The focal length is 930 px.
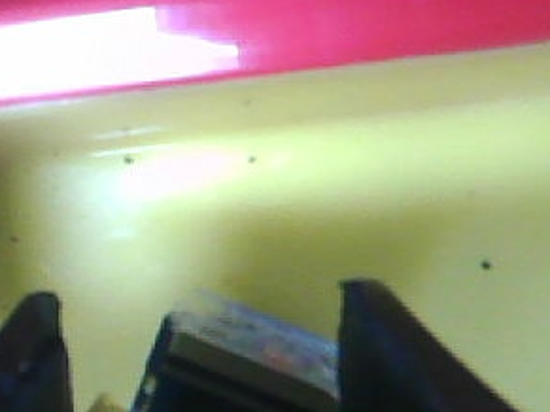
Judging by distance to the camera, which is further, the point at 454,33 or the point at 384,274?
the point at 384,274

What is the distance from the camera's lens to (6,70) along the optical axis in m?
0.128

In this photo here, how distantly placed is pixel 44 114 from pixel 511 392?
93mm

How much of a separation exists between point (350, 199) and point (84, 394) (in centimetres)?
6.0

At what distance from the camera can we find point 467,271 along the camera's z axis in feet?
0.540

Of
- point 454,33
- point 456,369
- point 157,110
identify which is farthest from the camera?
point 157,110

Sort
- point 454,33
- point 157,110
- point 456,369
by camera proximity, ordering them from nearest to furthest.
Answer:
point 456,369
point 454,33
point 157,110

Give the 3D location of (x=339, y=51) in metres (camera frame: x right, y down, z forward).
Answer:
(0.009, -0.021, 0.127)

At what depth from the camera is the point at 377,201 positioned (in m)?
0.163

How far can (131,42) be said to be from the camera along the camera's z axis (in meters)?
0.127

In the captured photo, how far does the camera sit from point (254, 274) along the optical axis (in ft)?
0.545

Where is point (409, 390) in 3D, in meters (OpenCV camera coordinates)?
(0.012, 0.017, 0.091)

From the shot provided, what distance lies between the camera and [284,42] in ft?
0.417

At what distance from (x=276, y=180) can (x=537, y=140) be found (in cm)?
4.4

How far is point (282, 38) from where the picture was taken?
0.127m

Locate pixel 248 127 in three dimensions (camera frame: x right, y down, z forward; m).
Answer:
(-0.004, -0.013, 0.159)

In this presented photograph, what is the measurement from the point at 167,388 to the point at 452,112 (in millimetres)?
67

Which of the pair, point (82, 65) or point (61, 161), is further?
point (61, 161)

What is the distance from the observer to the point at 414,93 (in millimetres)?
153

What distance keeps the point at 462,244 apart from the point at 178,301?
1.97 inches

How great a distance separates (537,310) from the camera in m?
0.166
